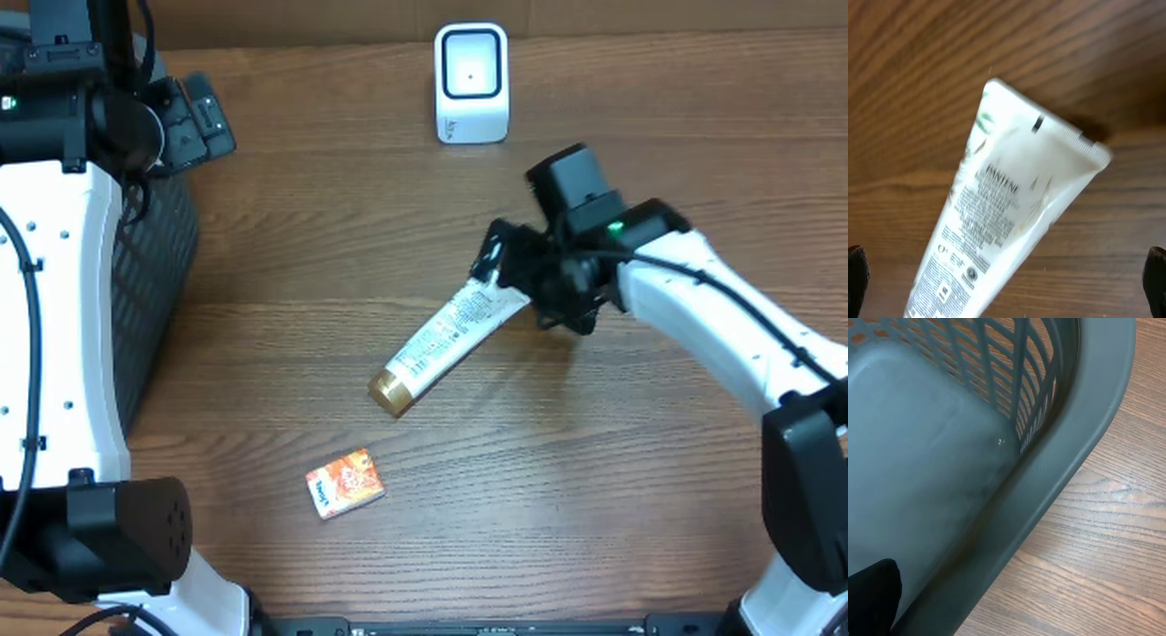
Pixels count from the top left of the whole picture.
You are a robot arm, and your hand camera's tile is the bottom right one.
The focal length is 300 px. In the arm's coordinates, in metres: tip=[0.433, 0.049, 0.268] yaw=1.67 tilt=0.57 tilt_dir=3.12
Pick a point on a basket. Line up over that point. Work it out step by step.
Basket: at (1058, 480)
Going straight down, the gripper lands at: (1033, 524)
Gap right in the image: about 0.001 m
Gap up in the image: about 0.030 m
Image right, in the arm's axes = (cos(yaw), sin(yaw)) = (cos(1.67), sin(1.67)) = (-0.099, 0.995)
Image up, in the arm's axes = (-sin(yaw), cos(yaw)) = (-0.995, -0.099)
Move = gap right * image right + gap up * image up = 0.001 * (-0.099, 0.995) + 0.030 * (-0.995, -0.099) = (-0.030, -0.002) m
Goal = tip + move = (0.433, 0.049) + (-0.030, -0.002) = (0.403, 0.047) m
Distance to move = sqrt((-0.030)^2 + (-0.002)^2) = 0.030 m
Already lined up (within 0.02 m)? 0.030 >= 0.02, so no
